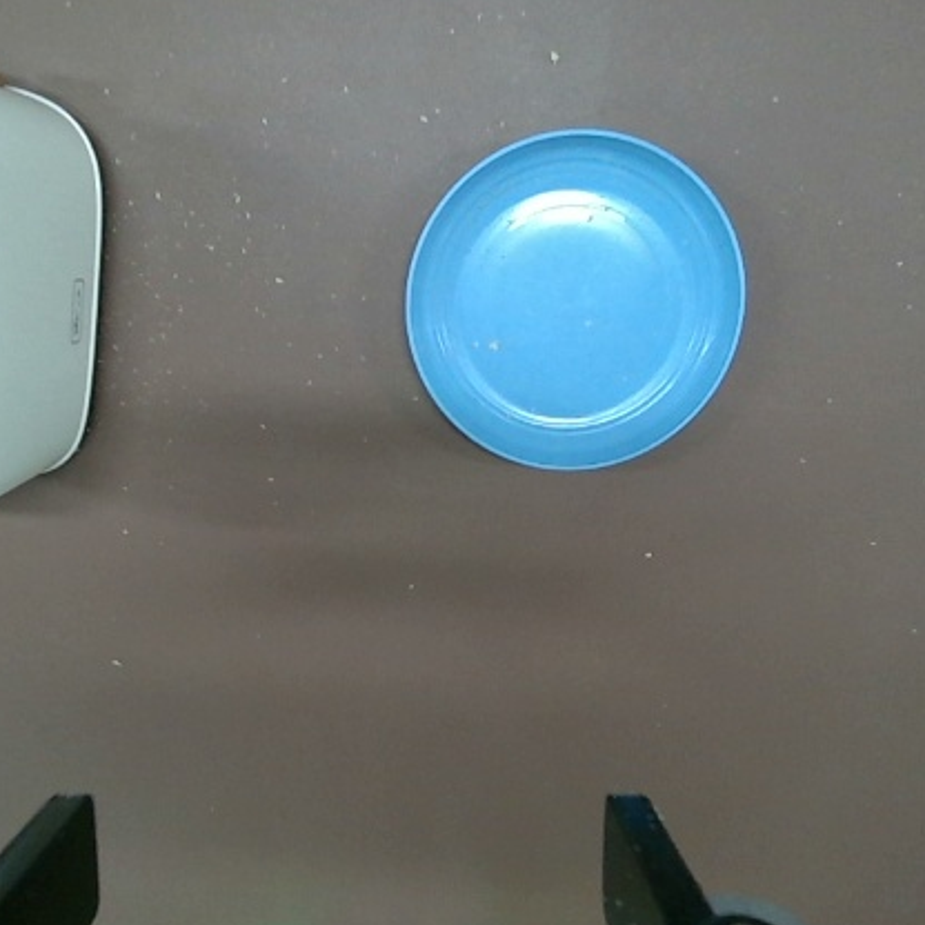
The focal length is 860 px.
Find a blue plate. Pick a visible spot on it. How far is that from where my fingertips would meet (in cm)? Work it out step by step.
Where the fingertips would meet: pixel (354, 813), depth: about 16.4 cm
Blue plate: pixel (574, 305), depth: about 52.3 cm
Ahead = object depth - fingertip depth = 52.3 - 16.4 = 35.9 cm
Right of the fingertips: about 11.1 cm
Down from the fingertips: about -17.3 cm
Distance = sqrt(ahead^2 + right^2 + down^2) = sqrt(35.9^2 + 11.1^2 + (-17.3)^2) = 41.4 cm
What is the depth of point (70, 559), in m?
0.591
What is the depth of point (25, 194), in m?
0.420
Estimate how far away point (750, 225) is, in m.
0.512
